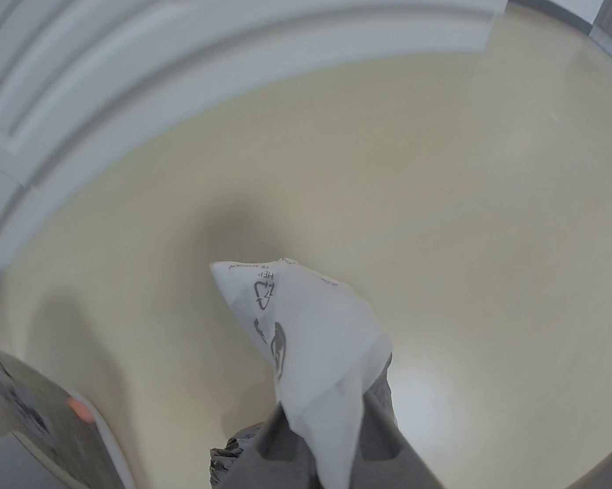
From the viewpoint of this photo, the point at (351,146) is 212 mm away.
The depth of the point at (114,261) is 214 mm.
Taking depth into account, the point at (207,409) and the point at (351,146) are 268 mm apart.
